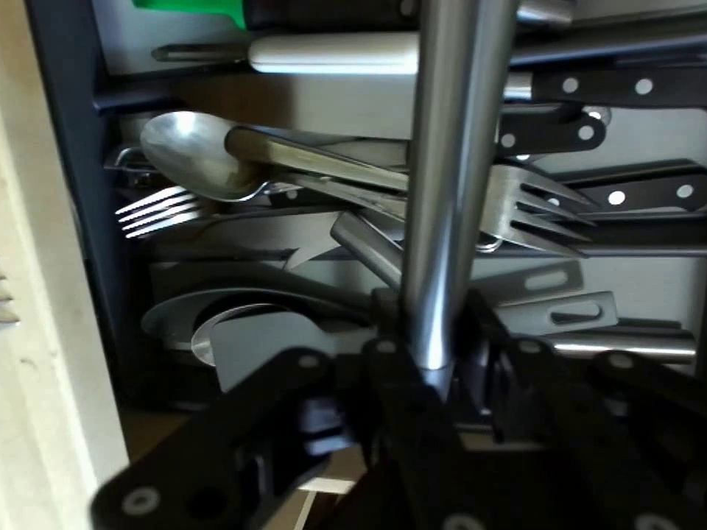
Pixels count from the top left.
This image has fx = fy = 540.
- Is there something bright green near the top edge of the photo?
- Yes, at the upper left.
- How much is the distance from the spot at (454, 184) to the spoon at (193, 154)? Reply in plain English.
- The spoon at (193, 154) lies at a distance from the spot at (454, 184) of about 24.4 centimetres.
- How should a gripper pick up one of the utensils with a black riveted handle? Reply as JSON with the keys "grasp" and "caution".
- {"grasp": "close across the narrow width of the black handle", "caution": "keep clear of any blade and lift slowly, since other utensils lie close by"}
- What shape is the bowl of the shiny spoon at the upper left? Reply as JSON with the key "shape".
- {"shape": "oval"}
